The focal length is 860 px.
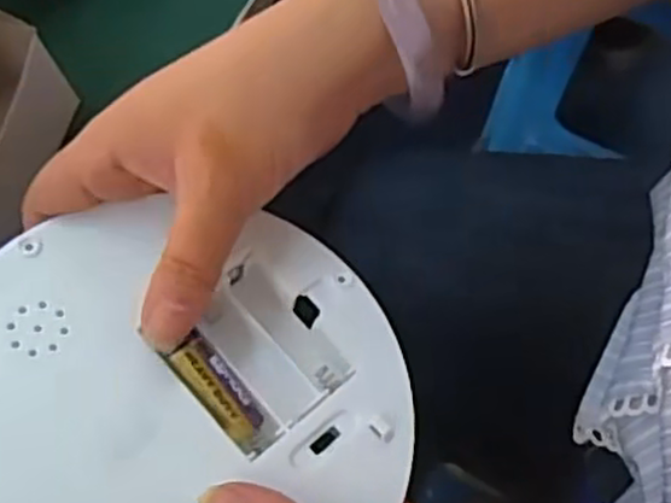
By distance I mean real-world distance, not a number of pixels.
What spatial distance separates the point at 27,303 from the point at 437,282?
1.008ft

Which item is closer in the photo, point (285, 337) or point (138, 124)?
point (138, 124)

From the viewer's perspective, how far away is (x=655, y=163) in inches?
20.77

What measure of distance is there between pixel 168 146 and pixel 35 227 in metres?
0.056

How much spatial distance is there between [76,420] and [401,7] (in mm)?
163

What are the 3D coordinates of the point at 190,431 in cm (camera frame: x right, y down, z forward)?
(-4.5, 5.7, 27.4)

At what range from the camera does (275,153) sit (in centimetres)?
26.7

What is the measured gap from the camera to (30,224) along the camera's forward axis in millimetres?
291

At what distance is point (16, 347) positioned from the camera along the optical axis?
0.898ft

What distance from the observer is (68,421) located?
26.7cm

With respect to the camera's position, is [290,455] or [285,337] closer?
[290,455]

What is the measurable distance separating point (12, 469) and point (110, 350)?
4.5 cm

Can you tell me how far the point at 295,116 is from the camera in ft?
0.872

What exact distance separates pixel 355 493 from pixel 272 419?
0.037 meters

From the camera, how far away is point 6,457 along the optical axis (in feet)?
0.853

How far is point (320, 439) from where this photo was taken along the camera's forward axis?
278mm

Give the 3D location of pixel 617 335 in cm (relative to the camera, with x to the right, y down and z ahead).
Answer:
(14.2, 4.3, 42.8)

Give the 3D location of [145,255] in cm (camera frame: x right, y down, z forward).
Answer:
(-6.3, 0.1, 29.3)

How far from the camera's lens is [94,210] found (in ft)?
0.967

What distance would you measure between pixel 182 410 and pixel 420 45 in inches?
5.45
